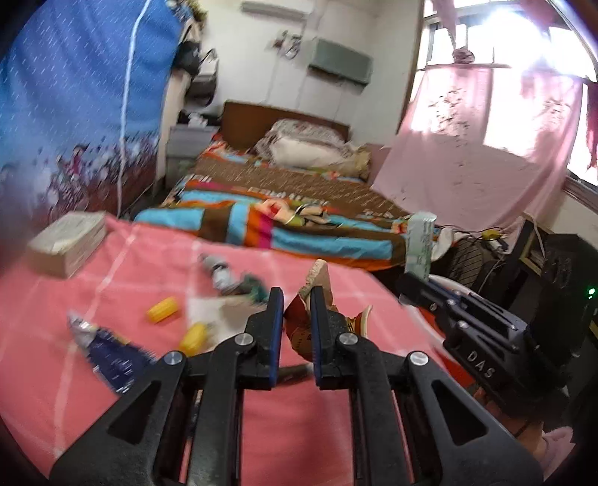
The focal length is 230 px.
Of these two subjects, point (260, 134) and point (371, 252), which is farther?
point (260, 134)

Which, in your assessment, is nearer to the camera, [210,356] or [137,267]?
[210,356]

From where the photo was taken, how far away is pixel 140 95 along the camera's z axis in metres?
0.863

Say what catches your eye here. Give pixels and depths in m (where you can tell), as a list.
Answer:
- blue foil wrapper (108, 355)
- crumpled brown paper bag (322, 278): 0.121 m

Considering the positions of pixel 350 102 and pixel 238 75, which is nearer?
pixel 238 75

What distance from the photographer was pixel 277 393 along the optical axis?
0.143m

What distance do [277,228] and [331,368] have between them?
0.565 meters

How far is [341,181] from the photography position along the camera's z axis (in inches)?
68.05

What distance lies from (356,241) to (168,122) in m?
1.895

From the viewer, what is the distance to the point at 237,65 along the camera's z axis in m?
1.900

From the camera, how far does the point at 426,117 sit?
1.344m

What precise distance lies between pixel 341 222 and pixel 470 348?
0.795 m

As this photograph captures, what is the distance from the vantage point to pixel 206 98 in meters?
1.967

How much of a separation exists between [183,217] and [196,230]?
0.050 m

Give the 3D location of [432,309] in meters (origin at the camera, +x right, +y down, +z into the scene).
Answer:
(0.095, 0.049, 0.133)

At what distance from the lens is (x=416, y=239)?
16.1cm

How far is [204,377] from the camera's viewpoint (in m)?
0.063

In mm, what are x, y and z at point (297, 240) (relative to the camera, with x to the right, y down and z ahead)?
(7, 5, 627)
